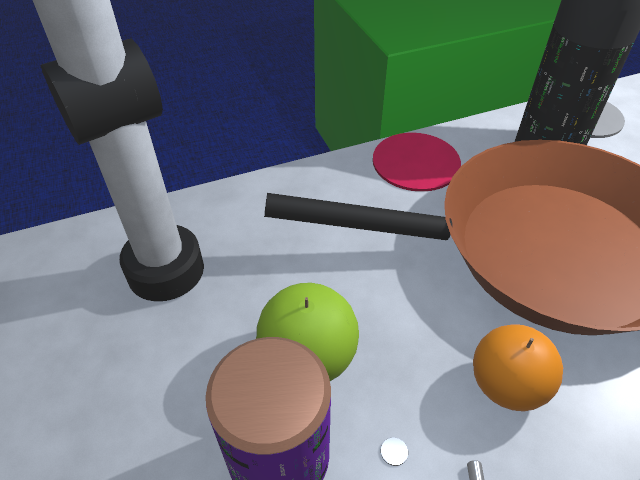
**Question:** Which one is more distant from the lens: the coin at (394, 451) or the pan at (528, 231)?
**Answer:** pan

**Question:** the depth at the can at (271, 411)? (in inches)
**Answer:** 12

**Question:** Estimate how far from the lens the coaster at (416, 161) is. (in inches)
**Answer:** 24

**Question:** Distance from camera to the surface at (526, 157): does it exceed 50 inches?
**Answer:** No

